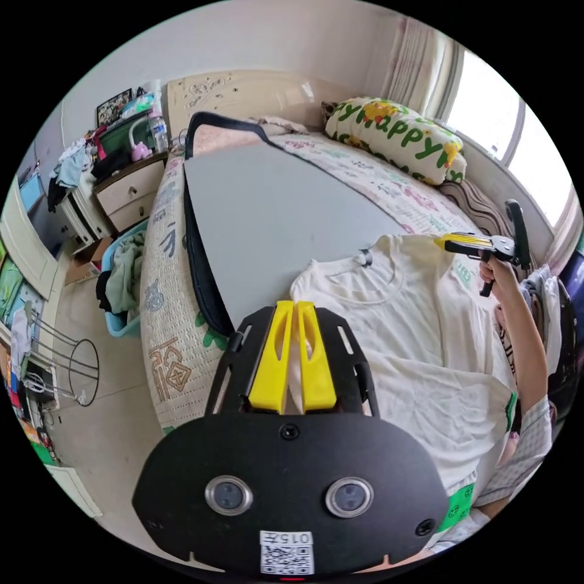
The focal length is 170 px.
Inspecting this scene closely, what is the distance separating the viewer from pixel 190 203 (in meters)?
0.36

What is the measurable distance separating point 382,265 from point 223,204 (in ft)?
1.22

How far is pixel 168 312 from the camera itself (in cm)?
23.2

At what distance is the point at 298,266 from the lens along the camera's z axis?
10.65 inches

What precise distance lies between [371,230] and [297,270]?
0.22 metres

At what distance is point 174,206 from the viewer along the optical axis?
0.37 meters

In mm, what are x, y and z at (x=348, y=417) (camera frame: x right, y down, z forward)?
(19, 41, 49)

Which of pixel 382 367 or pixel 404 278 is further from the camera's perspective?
pixel 404 278

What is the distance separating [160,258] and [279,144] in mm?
957

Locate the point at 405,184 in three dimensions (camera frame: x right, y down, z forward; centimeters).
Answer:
(56.4, -57.1, 63.9)

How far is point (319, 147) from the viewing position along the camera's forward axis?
78.4 centimetres

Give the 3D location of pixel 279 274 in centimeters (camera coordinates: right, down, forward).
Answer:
(-2.2, -3.5, 25.9)

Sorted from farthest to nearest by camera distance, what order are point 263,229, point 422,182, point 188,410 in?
point 422,182 → point 263,229 → point 188,410

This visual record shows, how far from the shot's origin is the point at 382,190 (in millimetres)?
525

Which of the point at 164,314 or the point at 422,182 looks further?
the point at 422,182

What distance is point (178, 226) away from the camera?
0.33 metres

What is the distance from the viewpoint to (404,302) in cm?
25.4

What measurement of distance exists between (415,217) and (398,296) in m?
0.40

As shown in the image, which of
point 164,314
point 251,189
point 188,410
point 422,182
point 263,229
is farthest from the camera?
point 422,182

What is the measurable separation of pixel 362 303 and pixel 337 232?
16.8cm

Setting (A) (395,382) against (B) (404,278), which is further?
(B) (404,278)

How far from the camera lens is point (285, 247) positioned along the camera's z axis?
0.949 feet

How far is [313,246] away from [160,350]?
1.010 ft
